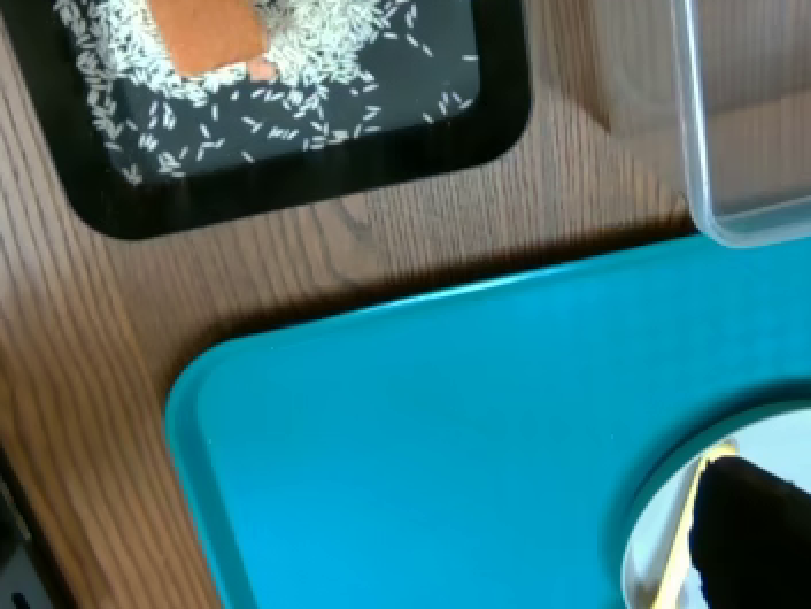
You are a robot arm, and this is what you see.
- the teal tray at x=423, y=437 left-right offset from the gripper axis: right: 0.04 meters
- approach-axis distance from the fingertips to the black tray at x=159, y=207: 0.22 meters
- forward gap from fingertips along the gripper's pointing direction to the teal tray at x=423, y=437: 0.23 meters
- the black tray at x=159, y=207 sideways correction: left: 0.08 meters
